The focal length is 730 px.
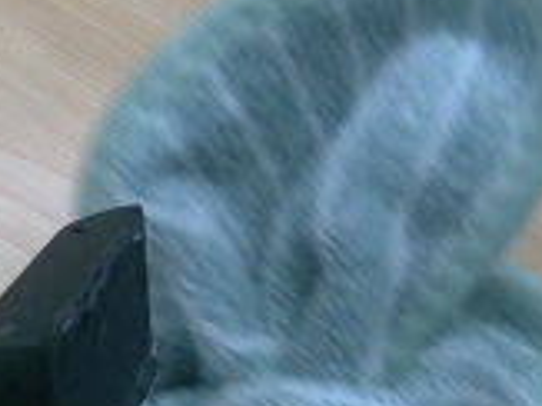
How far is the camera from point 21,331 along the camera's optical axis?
69 millimetres

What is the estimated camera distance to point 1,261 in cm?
19.4

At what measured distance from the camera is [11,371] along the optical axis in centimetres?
6.7

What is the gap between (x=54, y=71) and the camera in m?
0.225

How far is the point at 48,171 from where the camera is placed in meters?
0.207

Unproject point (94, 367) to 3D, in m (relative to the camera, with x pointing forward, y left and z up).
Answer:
(0.077, 0.018, -0.017)

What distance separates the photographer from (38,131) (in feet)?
0.703

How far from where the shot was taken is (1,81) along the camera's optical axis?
224 millimetres

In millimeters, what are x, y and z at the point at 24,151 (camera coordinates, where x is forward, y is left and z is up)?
(211, 70, 15)

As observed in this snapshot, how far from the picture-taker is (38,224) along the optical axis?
19.9 centimetres

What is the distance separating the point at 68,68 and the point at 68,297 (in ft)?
0.539
